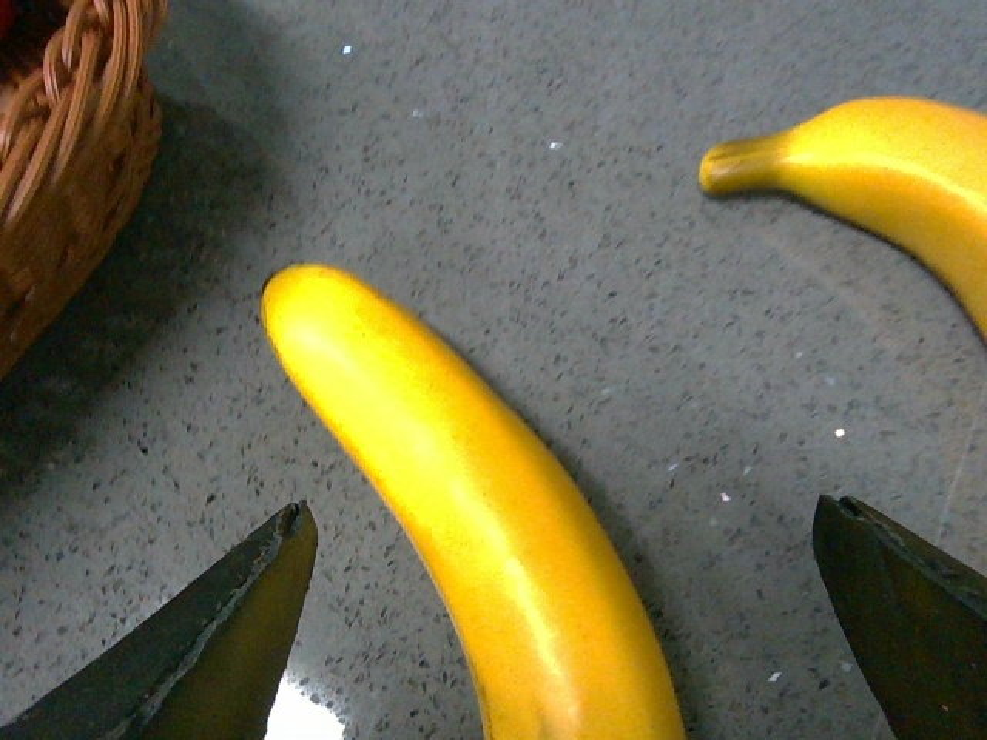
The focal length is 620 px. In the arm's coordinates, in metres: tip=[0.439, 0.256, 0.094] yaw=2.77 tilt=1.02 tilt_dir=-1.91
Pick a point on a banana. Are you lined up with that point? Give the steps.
Banana: at (549, 617)
Going straight down, the gripper lands at: (540, 546)
Gap right in the image ≈ 0.001 m
Gap up in the image ≈ -0.013 m
Image right, in the arm's axes = (cos(yaw), sin(yaw)) = (cos(2.77), sin(2.77)) = (-0.932, 0.363)
Image up, in the arm's axes = (-sin(yaw), cos(yaw)) = (-0.363, -0.932)
Move = gap right · image right + gap up · image up = 0.001 · (-0.932, 0.363) + (-0.013) · (-0.363, -0.932) = (0.004, 0.012) m
Target = tip + move = (0.439, 0.256) + (0.004, 0.012) = (0.443, 0.268) m
Length of the move = √(0.004² + 0.012²) = 0.013 m
Lined up (within 0.02 m)? 0.013 < 0.02, so yes
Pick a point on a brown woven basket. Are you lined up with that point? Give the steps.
Brown woven basket: at (80, 114)
Going straight down, the gripper lands at: (540, 546)
Gap right in the image ≈ -0.104 m
Gap up in the image ≈ 0.091 m
Image right, in the arm's axes = (cos(yaw), sin(yaw)) = (cos(2.77), sin(2.77)) = (-0.932, 0.363)
Image up, in the arm's axes = (-sin(yaw), cos(yaw)) = (-0.363, -0.932)
Move = gap right · image right + gap up · image up = -0.104 · (-0.932, 0.363) + 0.091 · (-0.363, -0.932) = (0.064, -0.123) m
Target = tip + move = (0.439, 0.256) + (0.064, -0.123) = (0.503, 0.133) m
Length of the move = √(0.064² + (-0.123)²) = 0.139 m
Lined up (within 0.02 m)? 0.139 ≥ 0.02, so no
